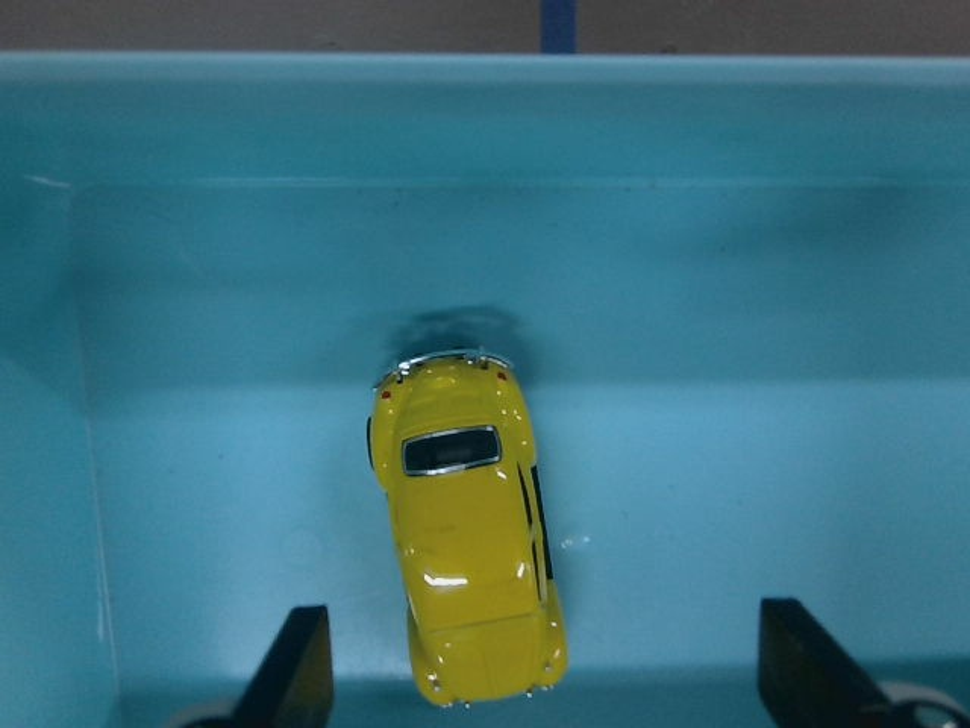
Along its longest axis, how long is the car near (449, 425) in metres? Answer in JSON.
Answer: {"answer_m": 0.104}
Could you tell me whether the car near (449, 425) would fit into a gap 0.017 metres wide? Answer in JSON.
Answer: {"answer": false}
